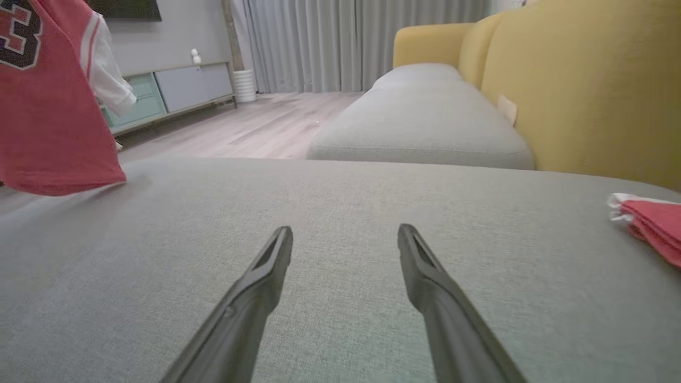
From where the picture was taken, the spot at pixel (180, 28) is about 103.9 inches away.
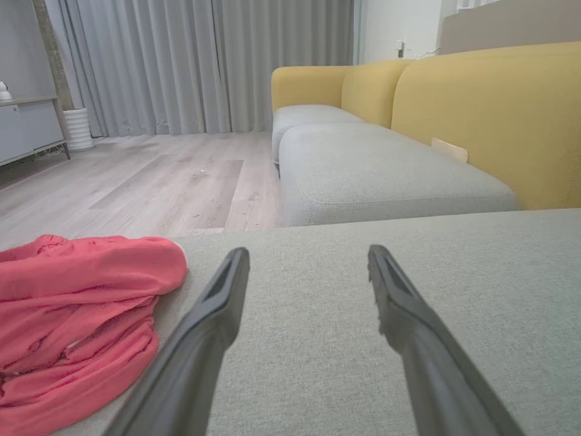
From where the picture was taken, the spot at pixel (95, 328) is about 9.4 inches away.
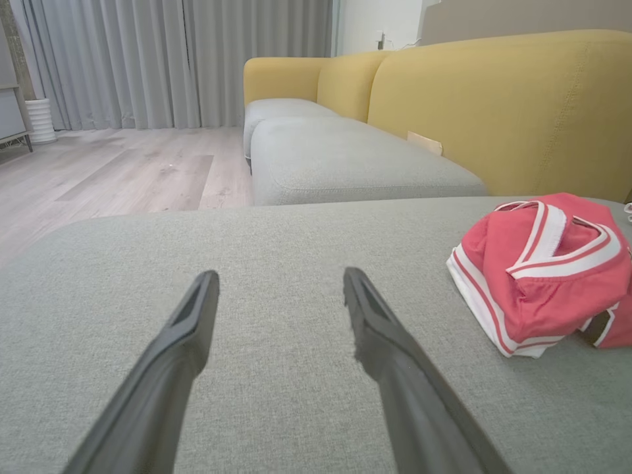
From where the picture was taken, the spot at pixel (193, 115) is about 140.3 inches away.
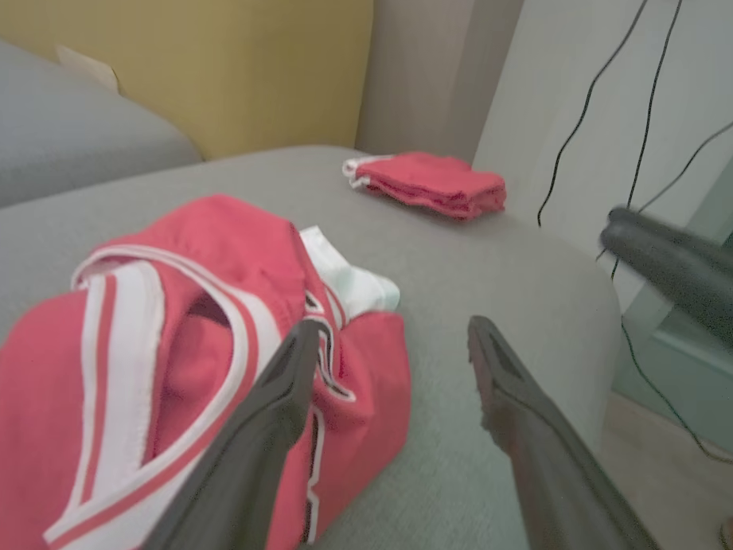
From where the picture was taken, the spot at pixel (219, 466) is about 2.6 inches away.
